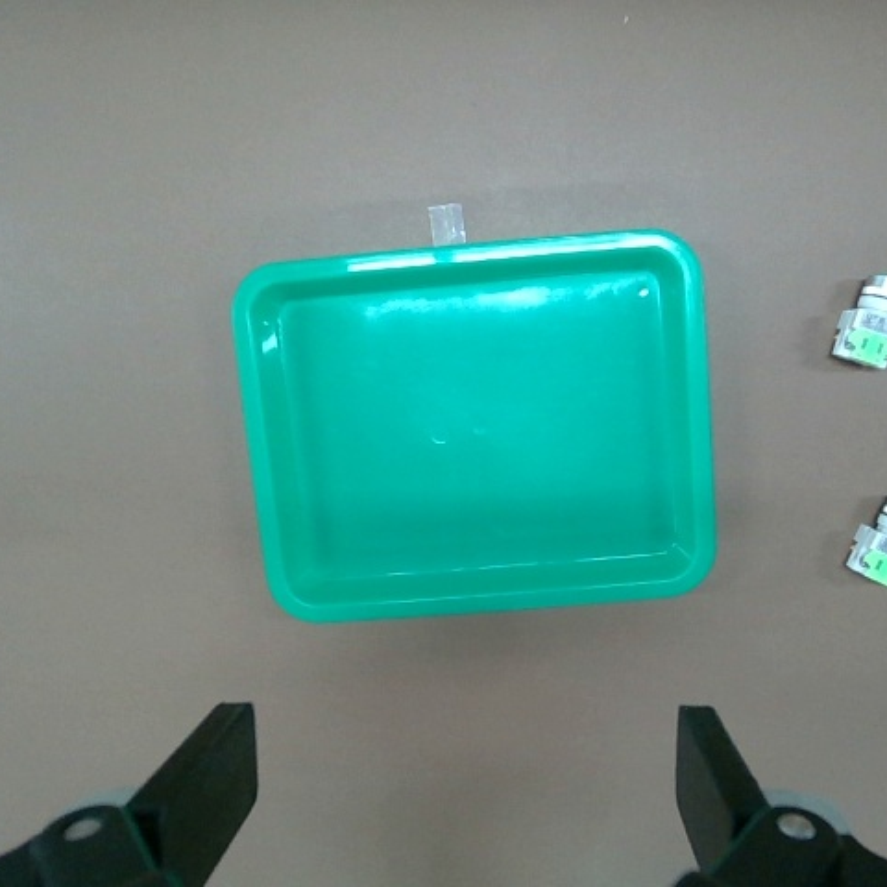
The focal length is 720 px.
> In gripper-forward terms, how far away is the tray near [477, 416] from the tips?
Roughly 15.2 in ahead of the tips.
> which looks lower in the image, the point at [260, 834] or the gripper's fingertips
In the image, the point at [260, 834] appears lower than the gripper's fingertips.
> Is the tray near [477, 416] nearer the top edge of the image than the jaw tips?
Yes.
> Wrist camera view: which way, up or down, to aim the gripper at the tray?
Up, in the image.
